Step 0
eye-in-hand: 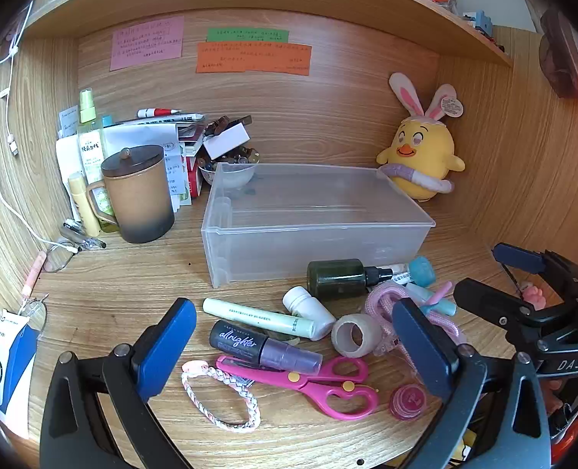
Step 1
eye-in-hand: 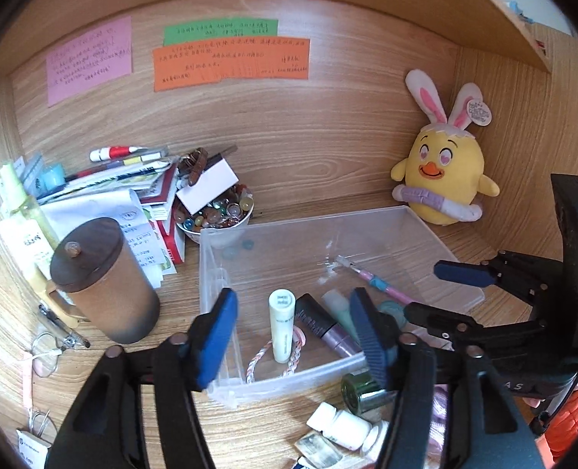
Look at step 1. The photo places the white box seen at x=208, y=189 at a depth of 26.4 centimeters.
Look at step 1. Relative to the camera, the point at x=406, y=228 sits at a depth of 28.6 centimeters.
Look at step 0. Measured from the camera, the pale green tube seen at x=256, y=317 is 18.7 centimeters away.
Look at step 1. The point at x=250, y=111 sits 28.9 centimeters from the camera.
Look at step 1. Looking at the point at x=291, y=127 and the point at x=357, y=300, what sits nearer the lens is the point at x=357, y=300.
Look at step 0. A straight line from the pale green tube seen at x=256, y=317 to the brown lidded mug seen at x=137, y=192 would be 20.0 centimeters long.
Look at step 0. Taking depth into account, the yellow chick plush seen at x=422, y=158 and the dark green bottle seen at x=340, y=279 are 31.2 centimeters apart.
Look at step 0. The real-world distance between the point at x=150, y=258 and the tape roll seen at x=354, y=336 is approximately 25.1 centimeters.
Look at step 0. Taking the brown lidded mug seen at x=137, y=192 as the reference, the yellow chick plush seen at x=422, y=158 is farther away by 13.8 centimeters.
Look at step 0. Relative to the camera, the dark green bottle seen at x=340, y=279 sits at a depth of 22.0 centimeters.
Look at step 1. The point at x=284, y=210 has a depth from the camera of 39.5 centimeters.
